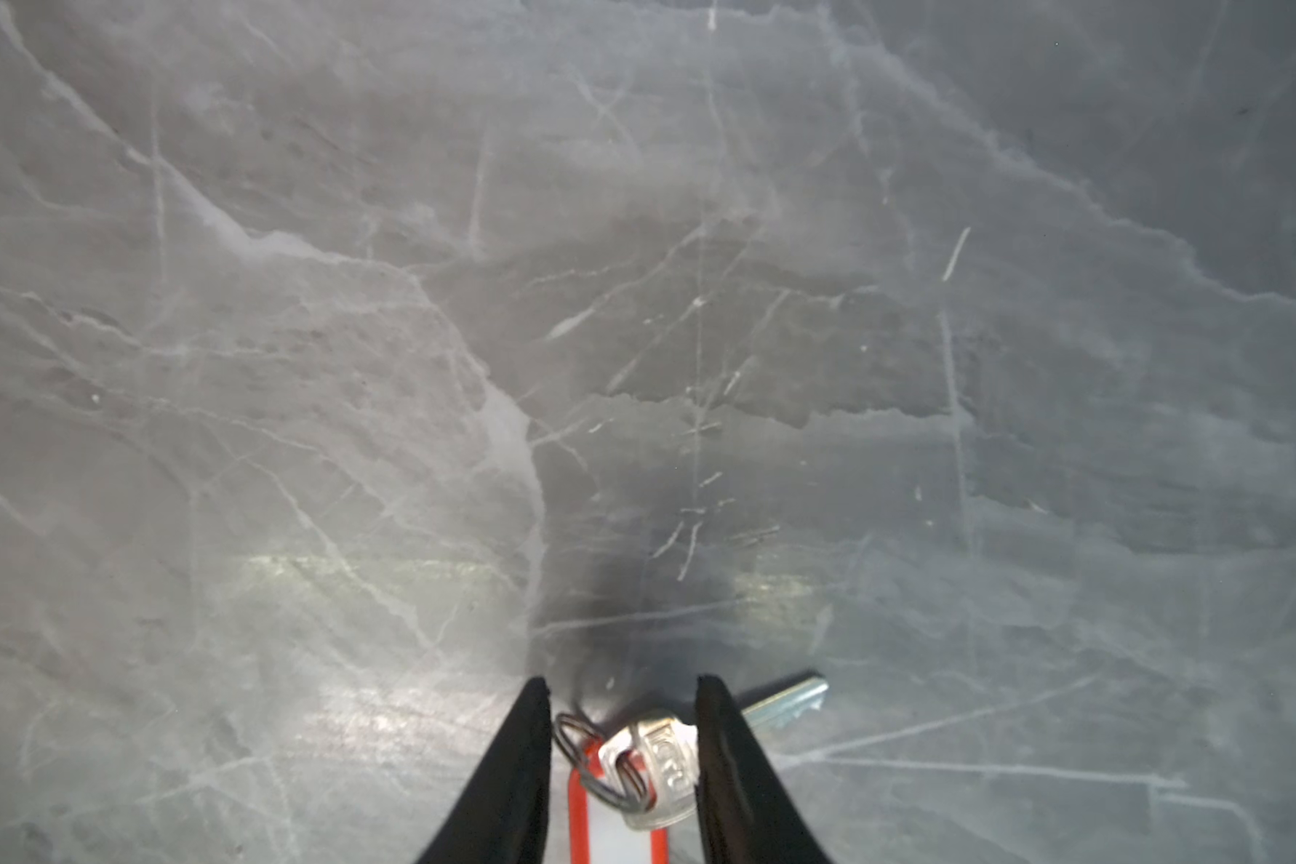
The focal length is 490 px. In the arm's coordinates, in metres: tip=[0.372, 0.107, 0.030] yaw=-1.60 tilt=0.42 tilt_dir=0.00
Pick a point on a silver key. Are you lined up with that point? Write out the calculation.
Silver key: pixel (660, 762)
Spot straight below the gripper: (618, 653)
Offset right in the picture ≈ 0.010 m
Offset up in the picture ≈ -0.024 m
Picture right, in the arm's axes = (cos(yaw), sin(yaw)) = (cos(-1.60), sin(-1.60)) = (-0.029, -1.000)
Picture up, in the arm's axes = (-sin(yaw), cos(yaw)) = (1.000, -0.029)
Move = offset right × picture right + offset up × picture up = 0.010 × (-0.029, -1.000) + (-0.024) × (1.000, -0.029) = (-0.024, -0.009) m
Target = tip + move = (0.372, 0.107) + (-0.024, -0.009) = (0.348, 0.098) m
Distance to move = √((-0.024)² + (-0.009)²) = 0.026 m
Lined up (within 0.02 m)? 0.026 ≥ 0.02, so no
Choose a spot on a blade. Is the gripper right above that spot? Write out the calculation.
Blade: pixel (788, 699)
Spot straight below the gripper: (618, 653)
Offset right in the picture ≈ 0.039 m
Offset up in the picture ≈ -0.010 m
Picture right, in the arm's axes = (cos(yaw), sin(yaw)) = (cos(-1.60), sin(-1.60)) = (-0.029, -1.000)
Picture up, in the arm's axes = (-sin(yaw), cos(yaw)) = (1.000, -0.029)
Move = offset right × picture right + offset up × picture up = 0.039 × (-0.029, -1.000) + (-0.010) × (1.000, -0.029) = (-0.011, -0.039) m
Target = tip + move = (0.372, 0.107) + (-0.011, -0.039) = (0.361, 0.068) m
Distance to move = √((-0.011)² + (-0.039)²) = 0.041 m
Lined up (within 0.02 m)? 0.041 ≥ 0.02, so no
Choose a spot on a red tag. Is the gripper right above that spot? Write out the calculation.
Red tag: pixel (615, 831)
Spot straight below the gripper: (618, 653)
Offset right in the picture ≈ -0.001 m
Offset up in the picture ≈ -0.038 m
Picture right, in the arm's axes = (cos(yaw), sin(yaw)) = (cos(-1.60), sin(-1.60)) = (-0.029, -1.000)
Picture up, in the arm's axes = (-sin(yaw), cos(yaw)) = (1.000, -0.029)
Move = offset right × picture right + offset up × picture up = -0.001 × (-0.029, -1.000) + (-0.038) × (1.000, -0.029) = (-0.038, 0.002) m
Target = tip + move = (0.372, 0.107) + (-0.038, 0.002) = (0.334, 0.109) m
Distance to move = √((-0.038)² + 0.002²) = 0.038 m
Lined up (within 0.02 m)? 0.038 ≥ 0.02, so no
